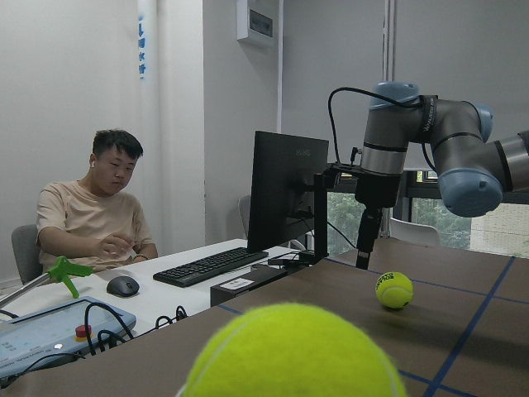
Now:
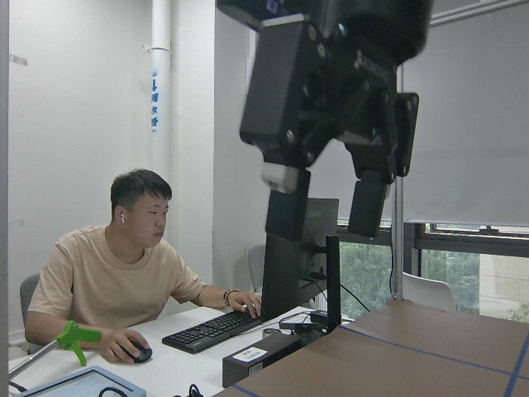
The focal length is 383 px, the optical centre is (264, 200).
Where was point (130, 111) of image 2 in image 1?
[116, 57]
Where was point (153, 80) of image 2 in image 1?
[139, 25]
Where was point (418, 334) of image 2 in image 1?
[401, 264]
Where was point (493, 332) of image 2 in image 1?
[474, 262]
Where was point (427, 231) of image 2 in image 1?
[419, 179]
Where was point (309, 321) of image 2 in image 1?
[297, 258]
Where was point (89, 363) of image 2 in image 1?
[81, 295]
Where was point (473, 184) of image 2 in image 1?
hidden
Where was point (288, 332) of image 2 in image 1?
[276, 267]
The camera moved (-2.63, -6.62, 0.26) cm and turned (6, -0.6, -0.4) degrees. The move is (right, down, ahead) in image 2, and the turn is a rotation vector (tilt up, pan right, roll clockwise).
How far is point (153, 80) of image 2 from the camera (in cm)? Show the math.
Match in image 1: (139, 25)
Lens distortion: small
Corrected for the turn = (139, 25) rotated by (-6, 0.6, 0.4) degrees = (149, 71)
Shift in y = 71 - 80 = -9 px, too small to triangulate
Depth by eye ≈ 238.2 cm
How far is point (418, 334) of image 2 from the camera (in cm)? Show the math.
Match in image 1: (401, 264)
Lens distortion: small
Corrected for the turn = (401, 264) rotated by (-6, 0.6, 0.4) degrees = (408, 307)
Shift in y = 307 - 334 = -27 px
Pixels from centre = 307 - 200 = 107 px
Depth = (focal length * move down - pixels from centre * move ahead) / shift = (383 * (-6.62) - 107 * 0.26) / (-27) = (-2535.46 - 27.82) / (-27) = -2563.28 / (-27) = 94.9 cm
